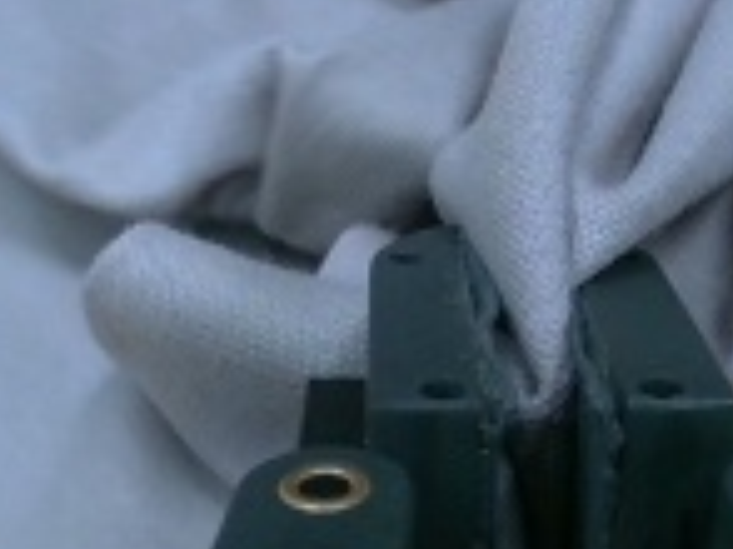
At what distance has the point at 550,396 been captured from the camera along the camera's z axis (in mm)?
100

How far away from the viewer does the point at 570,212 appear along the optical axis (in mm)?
117

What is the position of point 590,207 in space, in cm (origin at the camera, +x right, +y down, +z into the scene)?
(2.5, -0.7, 11.8)

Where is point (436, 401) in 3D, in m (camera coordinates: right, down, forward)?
(0.006, 0.010, 0.085)

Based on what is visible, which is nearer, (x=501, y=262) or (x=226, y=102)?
(x=501, y=262)

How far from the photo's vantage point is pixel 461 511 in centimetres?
8.5

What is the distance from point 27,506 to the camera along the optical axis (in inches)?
7.01

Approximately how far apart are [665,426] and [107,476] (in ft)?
0.385

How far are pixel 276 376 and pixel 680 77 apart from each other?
0.062 meters

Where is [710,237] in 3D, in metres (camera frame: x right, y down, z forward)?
(0.046, -0.005, 0.142)

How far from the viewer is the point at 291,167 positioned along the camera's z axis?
0.175 m

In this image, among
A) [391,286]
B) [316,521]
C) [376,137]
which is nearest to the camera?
[316,521]

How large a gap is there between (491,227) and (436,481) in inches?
1.55

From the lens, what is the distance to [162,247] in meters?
0.150

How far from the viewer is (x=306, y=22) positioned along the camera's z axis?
221 mm

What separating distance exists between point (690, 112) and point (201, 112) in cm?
9.5

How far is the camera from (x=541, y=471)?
10.0cm

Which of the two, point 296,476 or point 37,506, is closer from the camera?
point 296,476

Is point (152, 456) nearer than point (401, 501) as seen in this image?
No

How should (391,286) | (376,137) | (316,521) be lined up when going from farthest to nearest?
(376,137) → (391,286) → (316,521)

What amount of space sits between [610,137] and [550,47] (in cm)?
1.2

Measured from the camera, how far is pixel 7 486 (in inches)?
7.11
